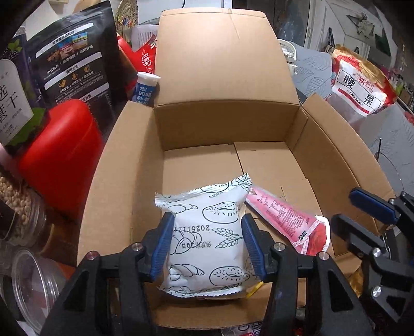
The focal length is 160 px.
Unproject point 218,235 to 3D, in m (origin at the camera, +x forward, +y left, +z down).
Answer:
(0.099, -0.008, 0.040)

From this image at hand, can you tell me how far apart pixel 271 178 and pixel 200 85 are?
6.85 inches

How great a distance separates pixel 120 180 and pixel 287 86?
0.273 meters

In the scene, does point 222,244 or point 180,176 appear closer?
point 222,244

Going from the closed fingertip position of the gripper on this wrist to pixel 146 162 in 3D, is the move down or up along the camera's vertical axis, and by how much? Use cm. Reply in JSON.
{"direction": "up", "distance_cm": 4.8}

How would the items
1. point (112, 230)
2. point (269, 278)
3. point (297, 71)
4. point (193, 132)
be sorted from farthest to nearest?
point (297, 71), point (193, 132), point (112, 230), point (269, 278)

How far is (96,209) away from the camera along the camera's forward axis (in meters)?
0.082

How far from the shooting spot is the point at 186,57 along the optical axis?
194 millimetres

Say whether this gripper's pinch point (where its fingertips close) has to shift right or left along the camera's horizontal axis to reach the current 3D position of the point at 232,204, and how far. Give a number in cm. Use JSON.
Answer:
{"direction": "right", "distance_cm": 2.0}

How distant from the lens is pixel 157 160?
0.208 metres

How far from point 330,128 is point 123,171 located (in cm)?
25.1

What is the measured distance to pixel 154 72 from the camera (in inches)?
7.62

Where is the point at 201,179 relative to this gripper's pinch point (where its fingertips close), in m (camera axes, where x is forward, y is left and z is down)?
(0.099, 0.007, -0.028)

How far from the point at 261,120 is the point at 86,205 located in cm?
25.3

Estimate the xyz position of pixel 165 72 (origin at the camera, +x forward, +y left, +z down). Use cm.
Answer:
(19.3, 5.9, -15.0)

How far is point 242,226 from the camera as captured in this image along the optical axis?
10.5 centimetres

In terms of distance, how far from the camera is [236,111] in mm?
221

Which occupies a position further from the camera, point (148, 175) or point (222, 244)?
point (148, 175)

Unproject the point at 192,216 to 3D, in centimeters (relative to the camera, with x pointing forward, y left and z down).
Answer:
(10.7, 1.0, 2.9)

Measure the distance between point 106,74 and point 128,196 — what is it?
0.174 meters

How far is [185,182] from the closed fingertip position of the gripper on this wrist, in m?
0.103

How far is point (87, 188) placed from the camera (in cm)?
12.0

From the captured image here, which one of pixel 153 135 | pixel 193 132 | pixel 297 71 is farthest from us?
pixel 297 71

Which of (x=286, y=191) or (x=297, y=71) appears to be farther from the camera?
(x=297, y=71)

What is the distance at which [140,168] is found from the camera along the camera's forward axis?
5.37 inches

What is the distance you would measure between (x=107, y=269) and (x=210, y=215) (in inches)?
2.98

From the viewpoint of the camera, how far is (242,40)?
19.9cm
